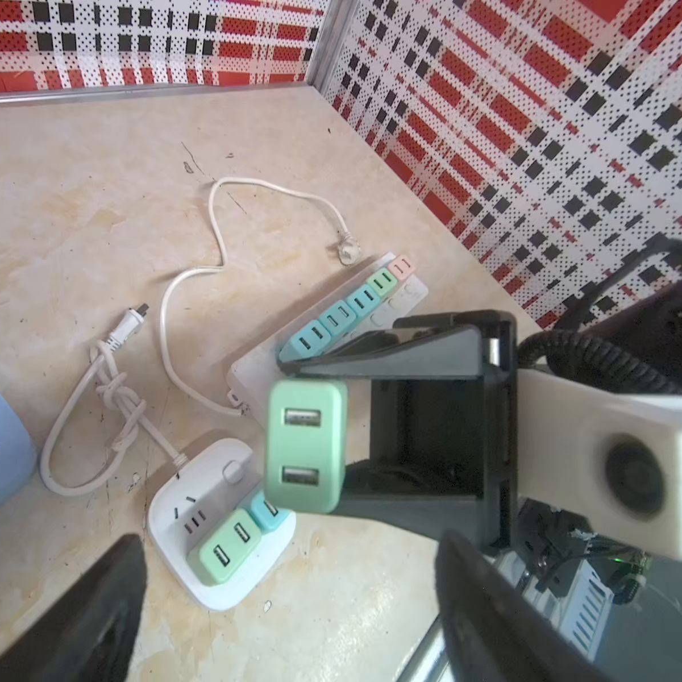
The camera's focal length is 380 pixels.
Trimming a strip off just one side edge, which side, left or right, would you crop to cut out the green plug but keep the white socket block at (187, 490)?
Right.
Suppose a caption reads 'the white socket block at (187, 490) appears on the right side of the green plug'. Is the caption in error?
Yes.
